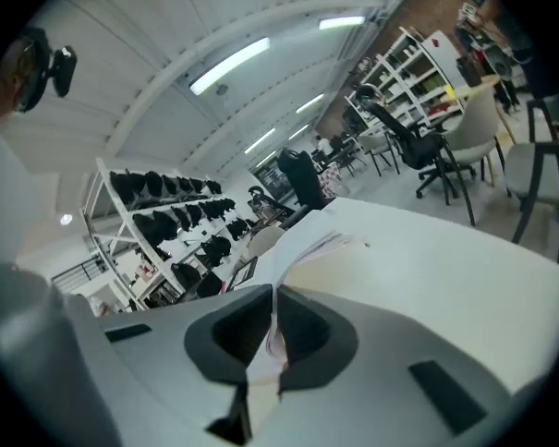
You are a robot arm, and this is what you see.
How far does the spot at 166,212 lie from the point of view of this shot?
0.94 meters
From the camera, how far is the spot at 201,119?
1.99 meters
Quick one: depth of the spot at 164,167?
2.07 meters
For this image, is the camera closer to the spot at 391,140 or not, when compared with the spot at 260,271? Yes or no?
no
